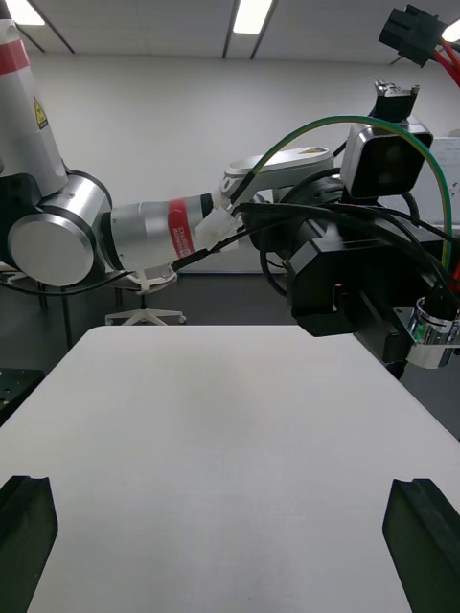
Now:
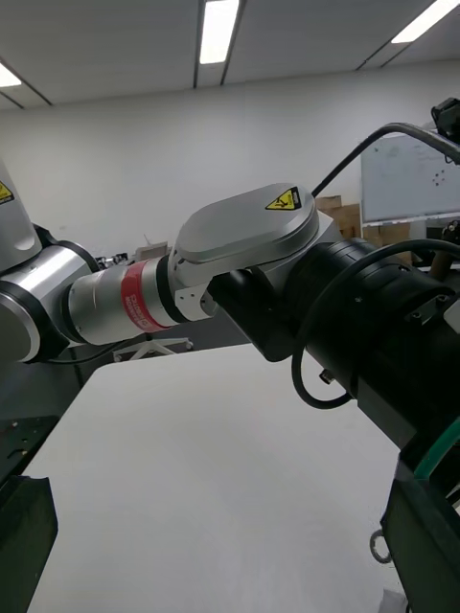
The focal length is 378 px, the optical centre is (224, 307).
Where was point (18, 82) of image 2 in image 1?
[42, 23]
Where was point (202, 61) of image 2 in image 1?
[236, 30]
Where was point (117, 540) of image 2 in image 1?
[94, 501]
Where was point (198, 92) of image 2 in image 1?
[228, 62]
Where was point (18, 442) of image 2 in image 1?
[1, 391]
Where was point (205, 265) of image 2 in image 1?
moved
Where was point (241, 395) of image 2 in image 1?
[234, 374]
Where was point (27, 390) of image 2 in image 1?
[15, 341]
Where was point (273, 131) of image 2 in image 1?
[297, 116]
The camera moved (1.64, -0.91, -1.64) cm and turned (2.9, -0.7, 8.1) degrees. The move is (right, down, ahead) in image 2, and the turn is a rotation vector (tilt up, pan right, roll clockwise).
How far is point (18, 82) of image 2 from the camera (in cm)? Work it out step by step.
Match in image 1: (42, 23)
Lens distortion: too large to triangulate
Estimated depth ≈ 398.3 cm
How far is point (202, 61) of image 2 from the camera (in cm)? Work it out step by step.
Match in image 1: (236, 30)
Lens distortion: too large to triangulate
Estimated depth ≈ 404.7 cm
